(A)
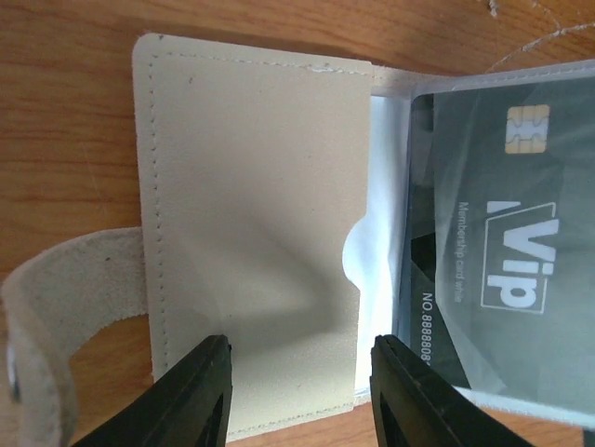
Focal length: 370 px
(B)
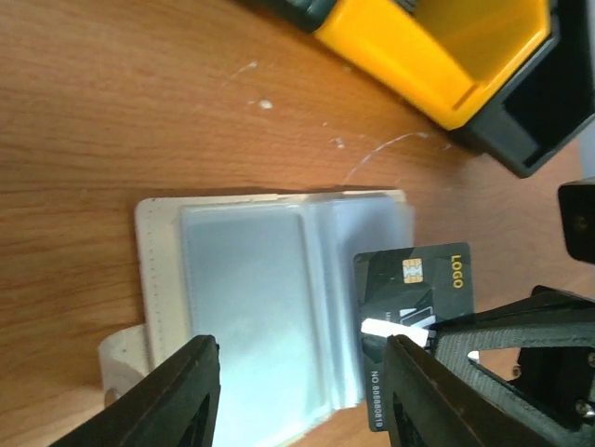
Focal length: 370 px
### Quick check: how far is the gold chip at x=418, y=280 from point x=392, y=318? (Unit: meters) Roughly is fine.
0.02m

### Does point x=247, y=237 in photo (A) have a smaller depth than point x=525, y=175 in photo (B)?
Yep

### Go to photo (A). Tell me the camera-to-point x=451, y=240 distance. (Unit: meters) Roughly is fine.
0.10m

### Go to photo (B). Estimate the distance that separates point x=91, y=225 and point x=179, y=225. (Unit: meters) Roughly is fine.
0.03m

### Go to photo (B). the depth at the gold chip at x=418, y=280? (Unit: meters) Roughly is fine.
0.16m

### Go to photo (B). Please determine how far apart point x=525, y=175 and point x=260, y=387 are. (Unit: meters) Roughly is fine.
0.27m

